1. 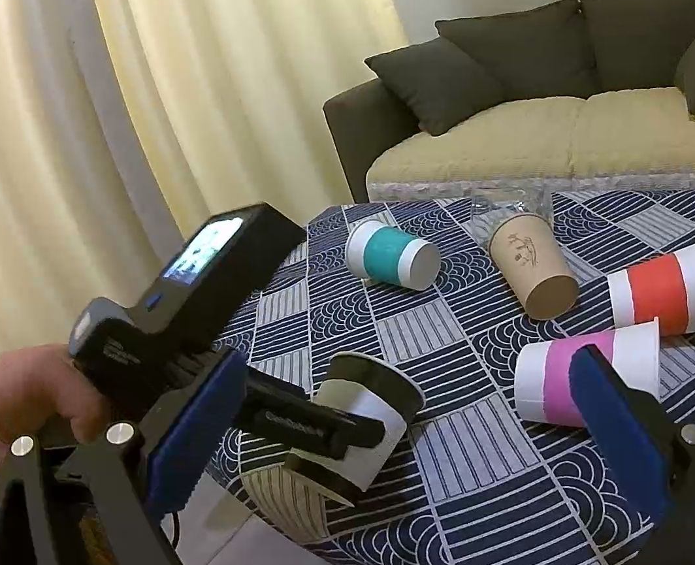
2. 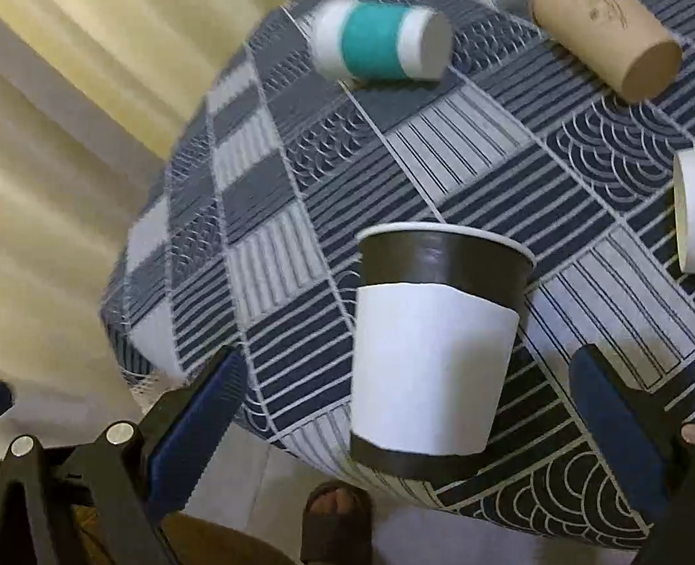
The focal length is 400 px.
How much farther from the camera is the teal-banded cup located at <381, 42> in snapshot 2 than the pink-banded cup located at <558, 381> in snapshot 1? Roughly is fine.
4 cm

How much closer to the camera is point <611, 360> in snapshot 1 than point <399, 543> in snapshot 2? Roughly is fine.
36 cm

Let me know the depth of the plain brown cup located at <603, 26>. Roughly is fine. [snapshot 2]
15 cm

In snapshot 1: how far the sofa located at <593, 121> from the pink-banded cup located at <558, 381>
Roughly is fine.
87 cm

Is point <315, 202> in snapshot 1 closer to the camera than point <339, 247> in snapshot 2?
no

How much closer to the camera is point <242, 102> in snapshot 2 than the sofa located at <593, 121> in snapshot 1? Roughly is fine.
37 cm

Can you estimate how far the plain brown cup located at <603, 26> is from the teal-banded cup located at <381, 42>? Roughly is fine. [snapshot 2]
15 cm

